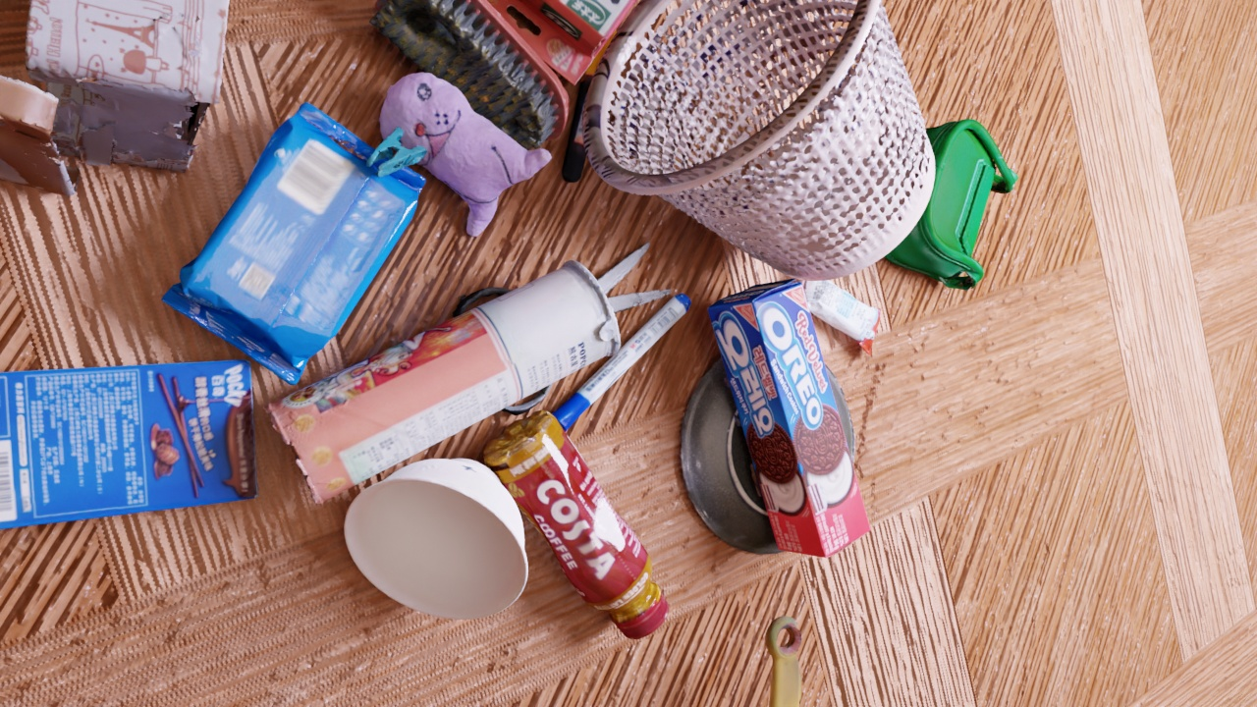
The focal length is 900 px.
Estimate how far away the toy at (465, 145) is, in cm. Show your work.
Edge pixels: (393, 83), (505, 190)
True size across the line of sight ≈ 10.3 cm
Size in the image = √((505 − 393)² + (190 − 83)²) = 155 px
Distance = focal length × true size / size in the image = 900 × 10.3 / 155 = 59.8 cm
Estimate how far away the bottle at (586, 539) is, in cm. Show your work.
Edge pixels: (510, 425), (656, 630)
True size across the line of sight ≈ 17.7 cm
Size in the image = √((656 − 510)² + (630 − 425)²) = 252 px
Distance = focal length × true size / size in the image = 900 × 17.7 / 252 = 63.2 cm
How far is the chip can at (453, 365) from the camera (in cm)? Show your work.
Edge pixels: (282, 437), (635, 261)
True size across the line of sight ≈ 25.2 cm
Size in the image = √((635 − 282)² + (437 − 261)²) = 394 px
Distance = focal length × true size / size in the image = 900 × 25.2 / 394 = 57.6 cm
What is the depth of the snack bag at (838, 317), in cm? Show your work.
Edge pixels: (805, 282), (876, 334)
True size across the line of sight ≈ 7.5 cm
Size in the image = √((876 − 805)² + (334 − 282)²) = 88 px
Distance = focal length × true size / size in the image = 900 × 7.5 / 88 = 76.7 cm
